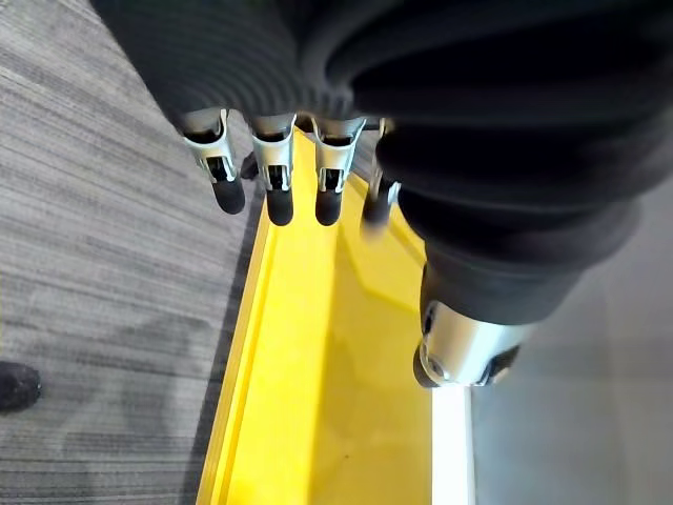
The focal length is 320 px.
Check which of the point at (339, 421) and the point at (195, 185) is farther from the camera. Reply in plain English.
The point at (195, 185) is farther.
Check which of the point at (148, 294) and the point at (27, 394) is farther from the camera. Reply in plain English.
The point at (148, 294) is farther.
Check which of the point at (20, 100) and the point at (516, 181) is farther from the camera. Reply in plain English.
The point at (20, 100) is farther.
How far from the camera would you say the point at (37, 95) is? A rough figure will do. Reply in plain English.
About 50 centimeters from the camera.
